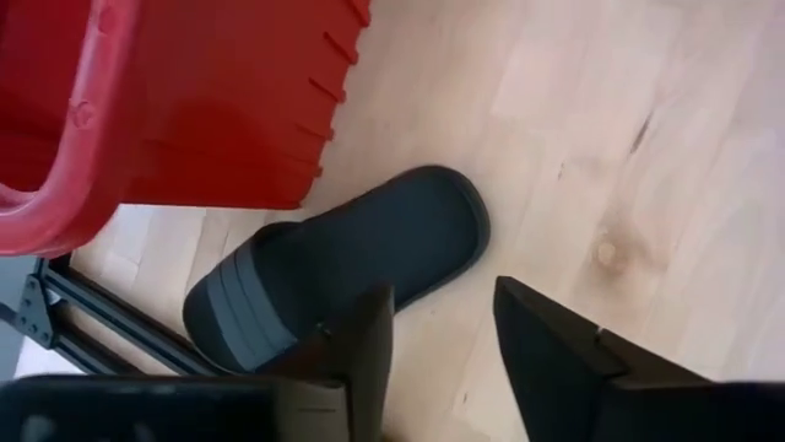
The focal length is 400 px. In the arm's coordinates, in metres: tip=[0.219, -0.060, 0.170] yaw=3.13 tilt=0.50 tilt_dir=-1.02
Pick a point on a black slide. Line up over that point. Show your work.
Black slide: pixel (401, 238)
Spot straight below the gripper: (482, 268)
Gap right in the image ≈ -0.053 m
Gap up in the image ≈ 0.021 m
Image right, in the arm's axes = (cos(yaw), sin(yaw)) = (cos(3.13), sin(3.13)) = (-1.000, 0.012)
Image up, in the arm's axes = (-sin(yaw), cos(yaw)) = (-0.012, -1.000)
Move = gap right × image right + gap up × image up = -0.053 × (-1.000, 0.012) + 0.021 × (-0.012, -1.000) = (0.053, -0.022) m
New position = tip + move = (0.219, -0.060) + (0.053, -0.022) = (0.272, -0.082) m
Distance to move = √(0.053² + (-0.022)²) = 0.057 m
Already lined up (within 0.02 m)? 0.057 ≥ 0.02, so no
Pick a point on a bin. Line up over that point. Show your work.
Bin: pixel (169, 96)
Spot straight below the gripper: (482, 268)
Gap right in the image ≈ -0.115 m
Gap up in the image ≈ 0.077 m
Image right, in the arm's axes = (cos(yaw), sin(yaw)) = (cos(3.13), sin(3.13)) = (-1.000, 0.012)
Image up, in the arm's axes = (-sin(yaw), cos(yaw)) = (-0.012, -1.000)
Move = gap right × image right + gap up × image up = -0.115 × (-1.000, 0.012) + 0.077 × (-0.012, -1.000) = (0.114, -0.078) m
New position = tip + move = (0.219, -0.060) + (0.114, -0.078) = (0.333, -0.138) m
Distance to move = √(0.114² + (-0.078)²) = 0.138 m
Already lined up (within 0.02 m)? 0.138 ≥ 0.02, so no
